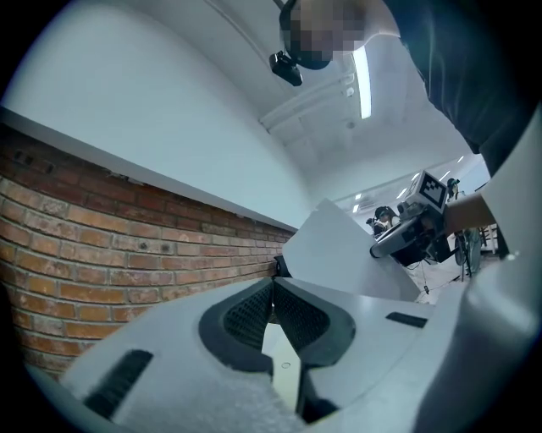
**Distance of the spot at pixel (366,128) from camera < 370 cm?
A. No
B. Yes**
B. Yes

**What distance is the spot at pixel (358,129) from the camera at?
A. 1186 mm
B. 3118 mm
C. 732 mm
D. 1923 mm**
D. 1923 mm

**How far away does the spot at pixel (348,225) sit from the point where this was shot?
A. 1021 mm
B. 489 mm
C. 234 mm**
C. 234 mm

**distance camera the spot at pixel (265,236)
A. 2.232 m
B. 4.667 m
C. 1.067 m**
C. 1.067 m

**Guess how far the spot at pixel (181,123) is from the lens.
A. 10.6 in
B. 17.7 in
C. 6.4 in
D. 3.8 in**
B. 17.7 in

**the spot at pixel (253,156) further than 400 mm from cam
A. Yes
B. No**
A. Yes

